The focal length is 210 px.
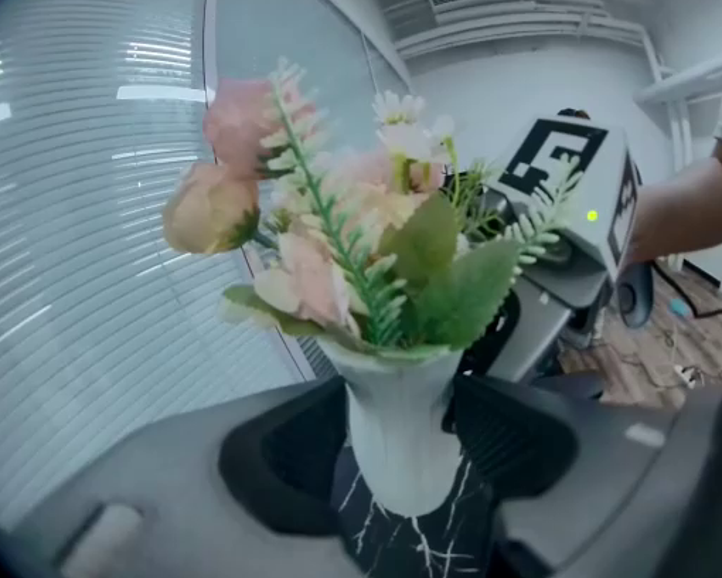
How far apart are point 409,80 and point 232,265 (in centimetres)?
268.7

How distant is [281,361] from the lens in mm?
561

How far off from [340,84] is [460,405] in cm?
119.9

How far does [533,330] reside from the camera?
0.301ft

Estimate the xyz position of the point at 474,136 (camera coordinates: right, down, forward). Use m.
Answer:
(1.151, -1.587, 1.695)

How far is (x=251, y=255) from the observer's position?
48.6 centimetres

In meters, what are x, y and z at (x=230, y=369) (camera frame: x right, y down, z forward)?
(-0.297, 0.182, 0.441)

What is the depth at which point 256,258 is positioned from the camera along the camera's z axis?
1.629 feet

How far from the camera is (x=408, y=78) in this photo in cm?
164.8

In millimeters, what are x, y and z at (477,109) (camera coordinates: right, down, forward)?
(1173, -1878, 1574)

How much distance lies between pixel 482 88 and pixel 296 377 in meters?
2.898

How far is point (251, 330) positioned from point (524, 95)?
2.985 metres

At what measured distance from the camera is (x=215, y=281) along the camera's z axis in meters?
0.424

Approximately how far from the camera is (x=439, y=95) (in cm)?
165.9

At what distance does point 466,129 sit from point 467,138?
0.315 ft

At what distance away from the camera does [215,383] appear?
0.410 metres

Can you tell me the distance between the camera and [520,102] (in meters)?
1.361

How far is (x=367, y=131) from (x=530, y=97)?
211.0 centimetres
